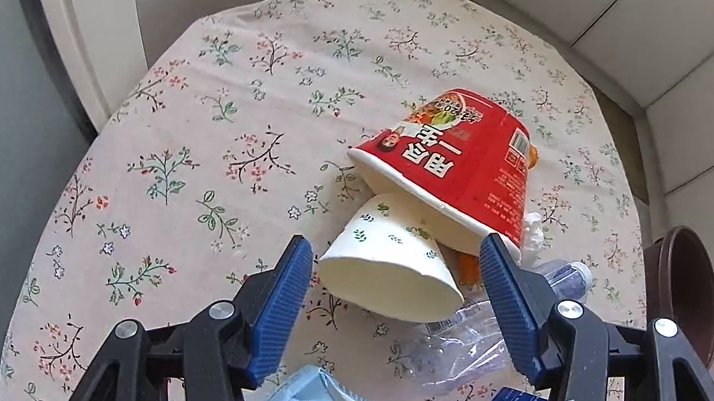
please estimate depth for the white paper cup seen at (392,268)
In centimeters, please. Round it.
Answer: 18 centimeters.
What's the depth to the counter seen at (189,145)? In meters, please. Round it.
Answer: Roughly 0.23 meters.
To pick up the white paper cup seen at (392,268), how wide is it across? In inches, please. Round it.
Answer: About 3 inches, judging by the image.
